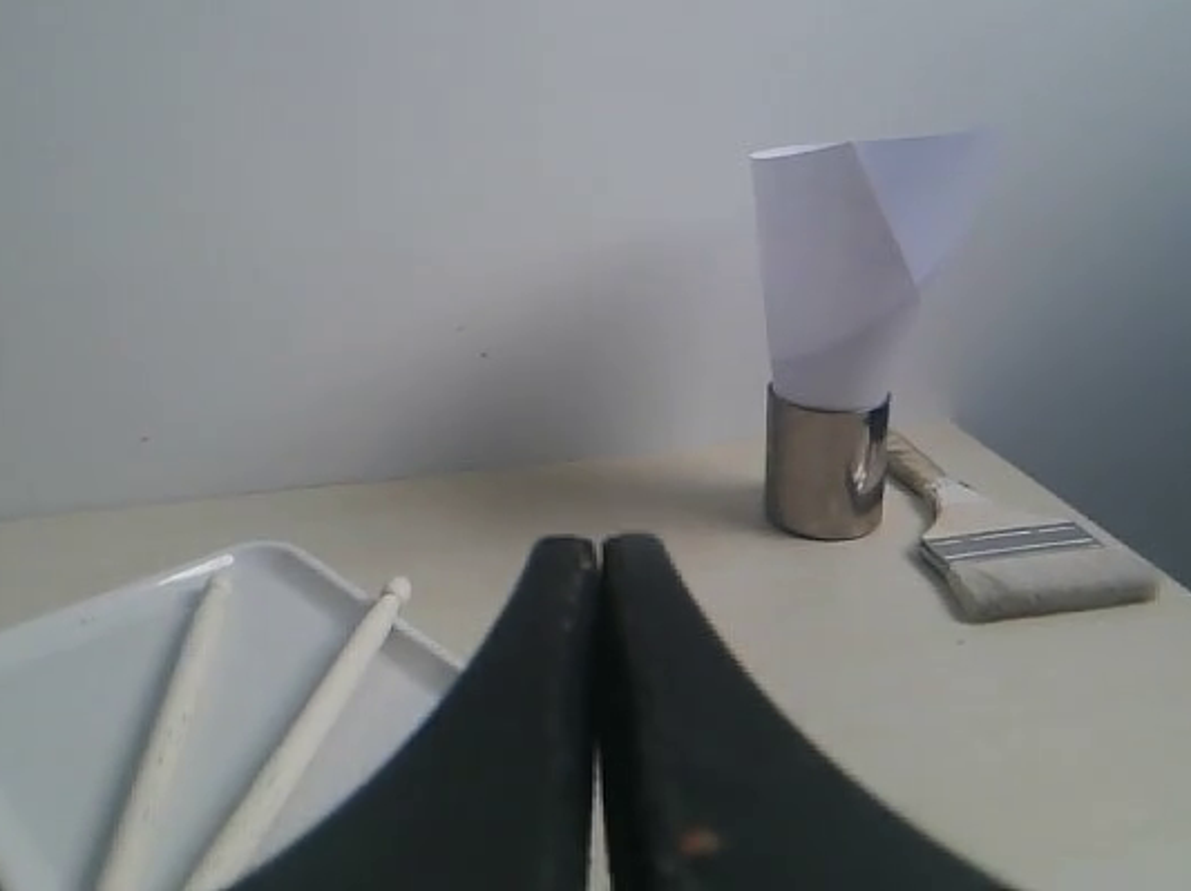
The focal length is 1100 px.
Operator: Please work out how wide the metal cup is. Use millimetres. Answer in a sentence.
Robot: My estimate is 68 mm.
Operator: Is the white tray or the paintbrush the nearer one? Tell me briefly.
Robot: Closer: the white tray
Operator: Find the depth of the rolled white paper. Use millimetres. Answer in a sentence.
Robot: I'd estimate 544 mm.
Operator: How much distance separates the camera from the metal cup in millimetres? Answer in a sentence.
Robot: Its depth is about 609 mm.
